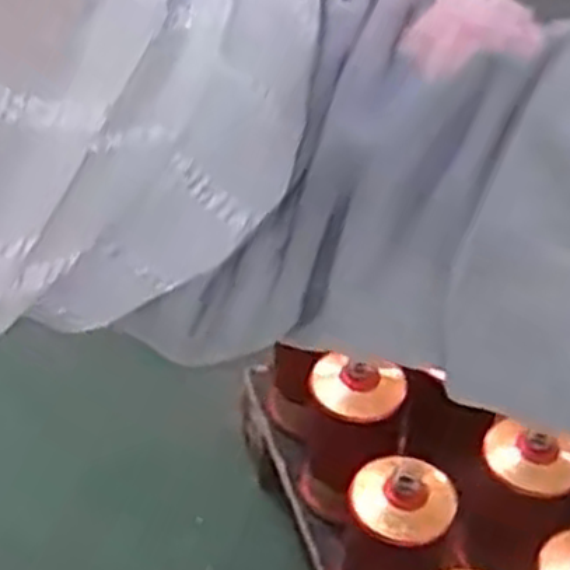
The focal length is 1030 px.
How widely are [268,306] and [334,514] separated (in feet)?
2.487

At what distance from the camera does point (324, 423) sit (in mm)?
1074

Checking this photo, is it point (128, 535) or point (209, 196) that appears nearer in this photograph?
point (209, 196)

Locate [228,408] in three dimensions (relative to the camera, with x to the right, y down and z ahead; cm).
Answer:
(-6.4, 14.1, 117.2)

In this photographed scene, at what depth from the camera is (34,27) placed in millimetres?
194

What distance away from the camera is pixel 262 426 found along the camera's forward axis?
1.118 metres

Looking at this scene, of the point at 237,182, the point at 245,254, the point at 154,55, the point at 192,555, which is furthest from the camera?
the point at 192,555

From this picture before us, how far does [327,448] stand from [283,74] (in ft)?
2.833

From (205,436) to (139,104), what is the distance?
95.9cm

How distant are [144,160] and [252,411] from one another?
36.82 inches

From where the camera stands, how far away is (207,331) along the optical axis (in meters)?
0.288

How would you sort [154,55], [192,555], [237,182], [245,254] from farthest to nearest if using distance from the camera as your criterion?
[192,555]
[245,254]
[237,182]
[154,55]

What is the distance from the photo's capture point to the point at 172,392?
116.5 cm

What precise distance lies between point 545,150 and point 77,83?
3.75 inches

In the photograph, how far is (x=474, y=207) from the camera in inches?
8.62

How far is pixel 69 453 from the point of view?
111.8cm

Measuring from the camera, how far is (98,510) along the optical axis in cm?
110.2

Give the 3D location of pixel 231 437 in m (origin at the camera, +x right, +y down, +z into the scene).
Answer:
(-0.060, 0.172, 1.153)

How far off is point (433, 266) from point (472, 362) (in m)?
0.029

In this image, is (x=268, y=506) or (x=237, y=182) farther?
(x=268, y=506)

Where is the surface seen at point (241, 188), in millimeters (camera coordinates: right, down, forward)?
(-10, -23, 241)

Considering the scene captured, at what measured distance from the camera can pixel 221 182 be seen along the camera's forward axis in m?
0.236

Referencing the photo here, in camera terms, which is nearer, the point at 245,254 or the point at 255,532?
the point at 245,254
